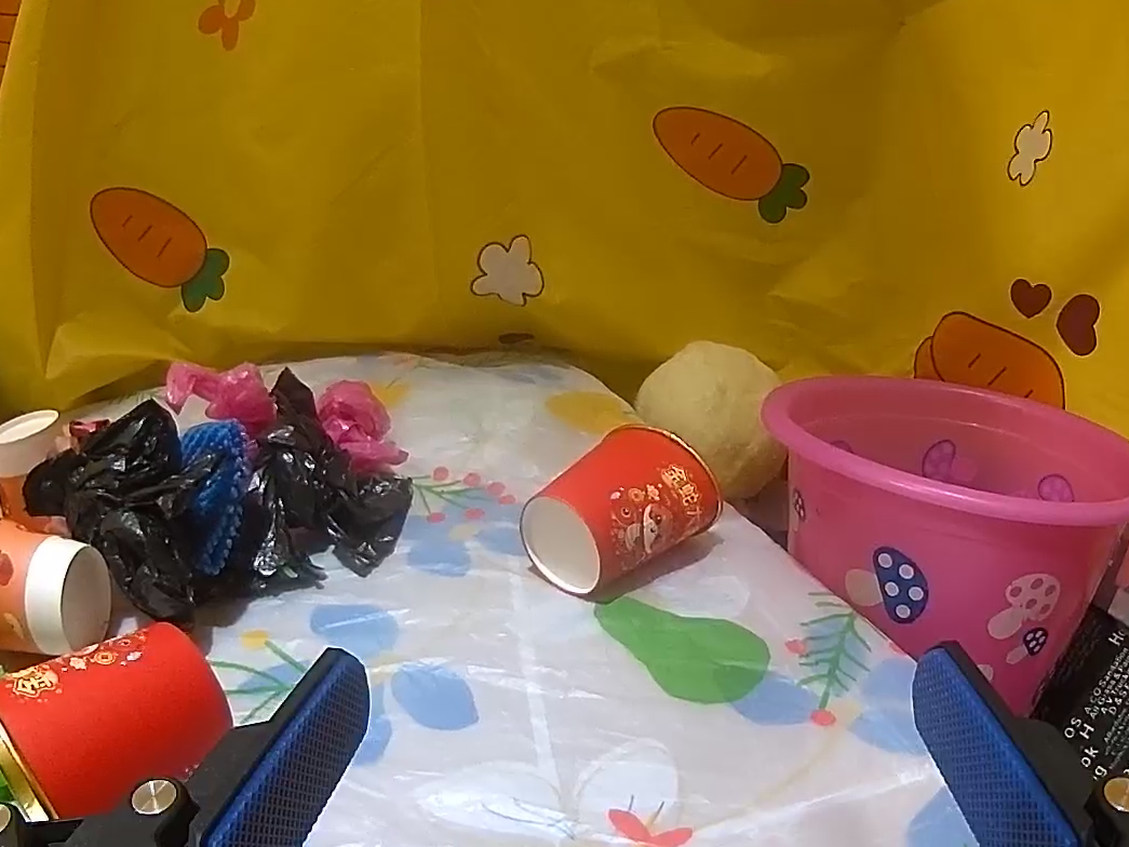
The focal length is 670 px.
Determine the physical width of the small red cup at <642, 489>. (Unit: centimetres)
Close to 6.1 centimetres.
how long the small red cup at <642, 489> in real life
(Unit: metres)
close to 0.099 metres
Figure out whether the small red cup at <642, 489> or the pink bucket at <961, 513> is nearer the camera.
Closer: the pink bucket
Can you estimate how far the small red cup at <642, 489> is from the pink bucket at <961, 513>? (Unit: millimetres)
Around 147 millimetres, point to point.
